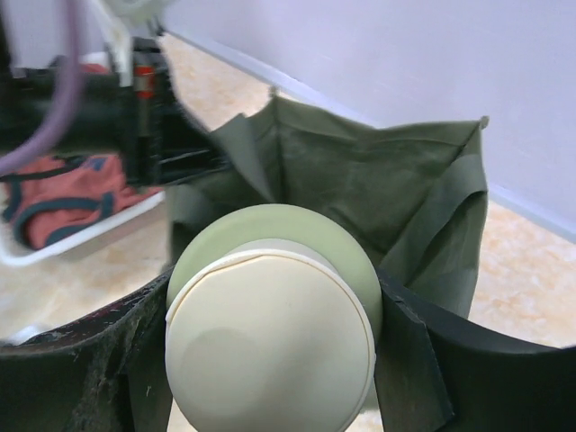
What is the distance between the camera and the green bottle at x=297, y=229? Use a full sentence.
From the viewpoint of this photo, the green bottle at x=297, y=229 is 104 mm away.
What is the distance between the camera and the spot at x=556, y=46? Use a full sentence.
From the viewpoint of this photo, the spot at x=556, y=46 is 446 mm away.
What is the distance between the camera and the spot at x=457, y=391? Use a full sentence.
From the viewpoint of this photo, the spot at x=457, y=391 is 62 mm away.
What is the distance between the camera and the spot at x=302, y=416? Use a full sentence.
From the viewpoint of this photo, the spot at x=302, y=416 is 72 mm away.
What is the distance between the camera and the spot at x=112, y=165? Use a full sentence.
From the viewpoint of this photo, the spot at x=112, y=165 is 501 mm away.
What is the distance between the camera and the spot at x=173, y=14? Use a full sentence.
From the viewpoint of this photo, the spot at x=173, y=14 is 812 mm away.
